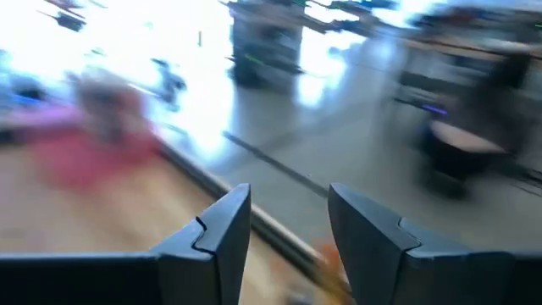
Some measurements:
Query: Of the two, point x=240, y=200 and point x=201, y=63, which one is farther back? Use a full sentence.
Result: In terms of distance to the camera, between point x=240, y=200 and point x=201, y=63 the larger belongs to point x=201, y=63.
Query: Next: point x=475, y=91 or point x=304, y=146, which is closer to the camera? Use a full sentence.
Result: Comparing how far point x=475, y=91 and point x=304, y=146 are from the camera, the nearer is point x=475, y=91.
